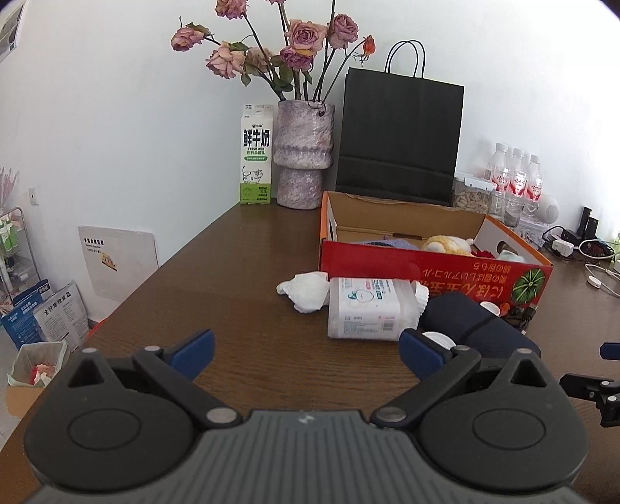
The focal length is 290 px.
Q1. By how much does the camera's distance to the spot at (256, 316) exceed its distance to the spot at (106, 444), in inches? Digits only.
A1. 10.2

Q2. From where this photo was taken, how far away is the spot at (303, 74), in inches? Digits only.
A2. 19.2

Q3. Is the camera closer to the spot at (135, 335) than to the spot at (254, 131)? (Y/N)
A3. Y

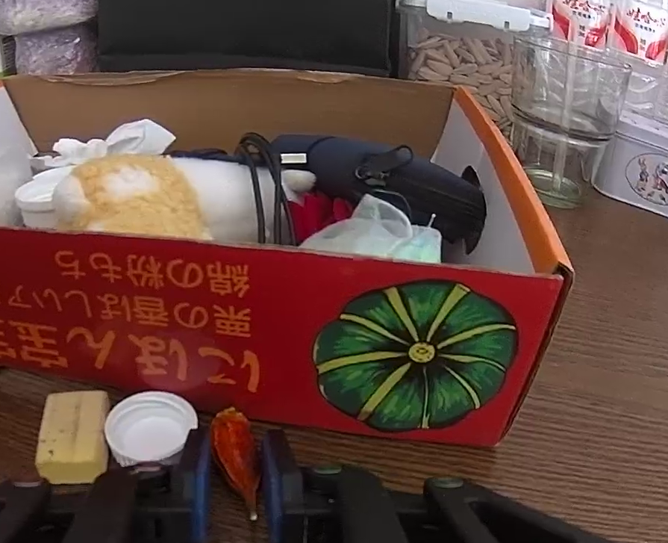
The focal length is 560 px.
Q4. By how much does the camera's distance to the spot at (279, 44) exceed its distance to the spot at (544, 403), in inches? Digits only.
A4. 8.5

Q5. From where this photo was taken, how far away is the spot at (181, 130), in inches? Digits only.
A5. 14.3

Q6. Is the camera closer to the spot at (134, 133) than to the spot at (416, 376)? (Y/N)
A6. N

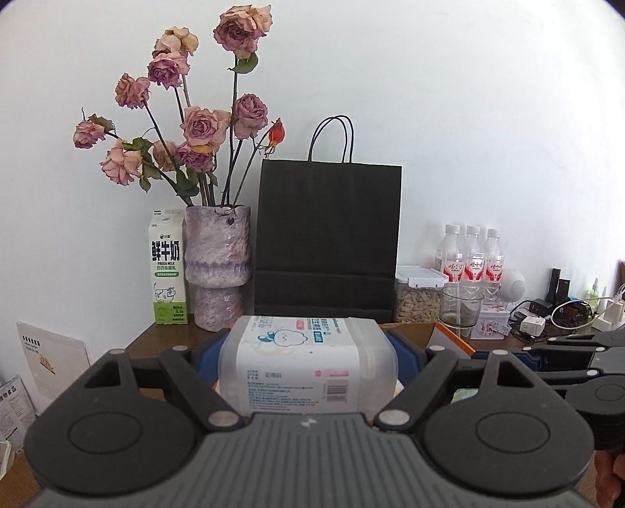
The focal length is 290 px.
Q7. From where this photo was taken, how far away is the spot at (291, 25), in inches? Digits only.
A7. 20.9

